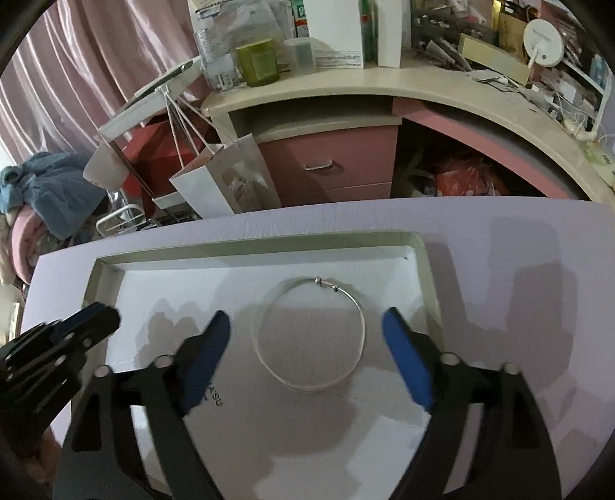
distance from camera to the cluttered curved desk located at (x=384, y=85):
340 millimetres
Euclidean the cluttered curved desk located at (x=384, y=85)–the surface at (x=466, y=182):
459 millimetres
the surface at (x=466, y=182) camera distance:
609 millimetres
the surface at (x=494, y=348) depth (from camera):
113 millimetres
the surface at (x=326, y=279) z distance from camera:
157 millimetres
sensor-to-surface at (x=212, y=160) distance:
397 millimetres
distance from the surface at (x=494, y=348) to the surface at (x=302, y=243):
153 millimetres
